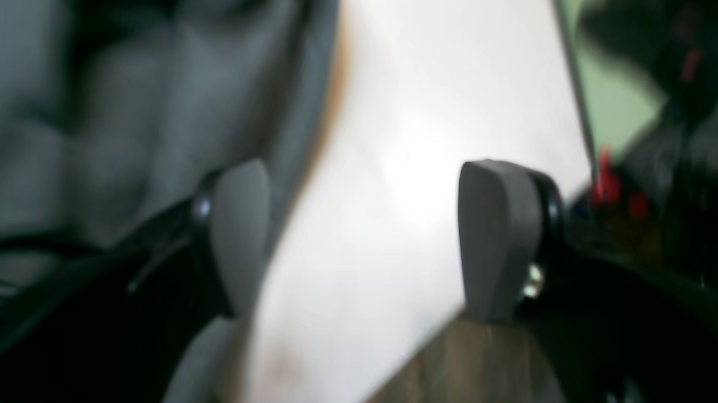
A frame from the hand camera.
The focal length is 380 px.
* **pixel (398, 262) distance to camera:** 0.233 metres
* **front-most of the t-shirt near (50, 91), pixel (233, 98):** the t-shirt near (50, 91)
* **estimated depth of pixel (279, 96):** 0.202 metres
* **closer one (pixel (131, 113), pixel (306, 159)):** pixel (131, 113)
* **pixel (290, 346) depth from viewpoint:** 0.192 metres
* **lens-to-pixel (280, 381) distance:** 0.188 metres
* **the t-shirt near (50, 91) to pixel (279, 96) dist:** 0.095 metres
